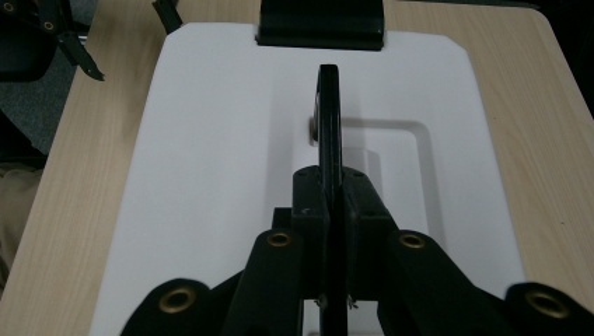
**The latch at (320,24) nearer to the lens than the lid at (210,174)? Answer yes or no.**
No.

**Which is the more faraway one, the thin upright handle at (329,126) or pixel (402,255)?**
The thin upright handle at (329,126).

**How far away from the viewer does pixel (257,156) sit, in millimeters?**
126 mm.

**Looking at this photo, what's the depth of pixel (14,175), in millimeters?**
371 mm.

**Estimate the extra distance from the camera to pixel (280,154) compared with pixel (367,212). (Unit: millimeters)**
54 mm.

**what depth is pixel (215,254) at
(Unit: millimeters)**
104 mm.

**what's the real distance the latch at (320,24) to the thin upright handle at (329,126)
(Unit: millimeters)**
75 mm.

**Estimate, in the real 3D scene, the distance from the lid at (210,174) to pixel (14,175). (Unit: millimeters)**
400 mm.

